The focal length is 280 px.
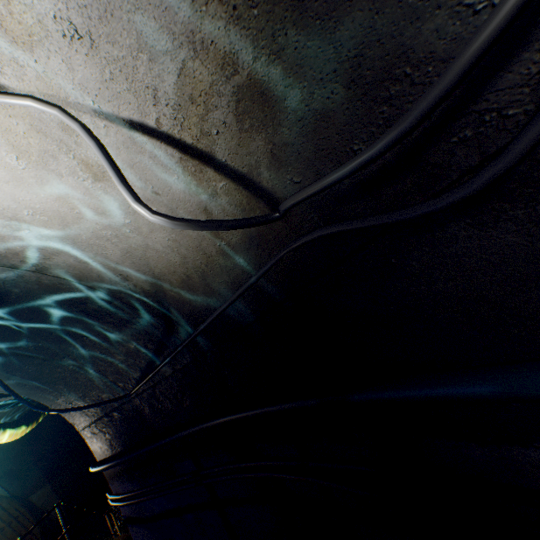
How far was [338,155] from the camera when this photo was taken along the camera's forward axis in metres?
0.95

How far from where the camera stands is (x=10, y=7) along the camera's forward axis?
0.91 m

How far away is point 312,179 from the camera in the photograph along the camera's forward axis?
1068 mm

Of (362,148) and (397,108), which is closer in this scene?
(397,108)

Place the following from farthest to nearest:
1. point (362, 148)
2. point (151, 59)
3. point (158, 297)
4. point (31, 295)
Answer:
1. point (31, 295)
2. point (158, 297)
3. point (151, 59)
4. point (362, 148)

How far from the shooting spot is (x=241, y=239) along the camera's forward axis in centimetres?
155

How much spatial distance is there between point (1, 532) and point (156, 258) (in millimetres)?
10496

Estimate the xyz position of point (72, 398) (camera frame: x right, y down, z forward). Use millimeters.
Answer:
(-2738, 1779, 3905)

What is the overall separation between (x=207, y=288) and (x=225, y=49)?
4.77 feet

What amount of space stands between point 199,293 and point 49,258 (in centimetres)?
124

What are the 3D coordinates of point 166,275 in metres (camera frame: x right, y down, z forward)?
(-0.78, 0.04, 2.13)

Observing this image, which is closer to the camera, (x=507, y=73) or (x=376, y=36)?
(x=507, y=73)

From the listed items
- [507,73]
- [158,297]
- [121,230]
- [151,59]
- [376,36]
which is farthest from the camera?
[158,297]

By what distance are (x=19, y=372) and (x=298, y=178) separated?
4.57m

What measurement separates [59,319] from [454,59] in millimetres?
3617

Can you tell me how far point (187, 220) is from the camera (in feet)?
3.64

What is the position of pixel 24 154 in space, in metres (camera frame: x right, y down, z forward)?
(-1.25, -0.59, 1.44)

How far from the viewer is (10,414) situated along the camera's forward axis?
827 cm

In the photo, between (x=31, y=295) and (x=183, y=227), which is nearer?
(x=183, y=227)

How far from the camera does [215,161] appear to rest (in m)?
1.23

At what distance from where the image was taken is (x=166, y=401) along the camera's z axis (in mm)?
3253

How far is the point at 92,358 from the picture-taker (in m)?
3.40

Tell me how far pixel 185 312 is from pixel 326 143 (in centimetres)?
190
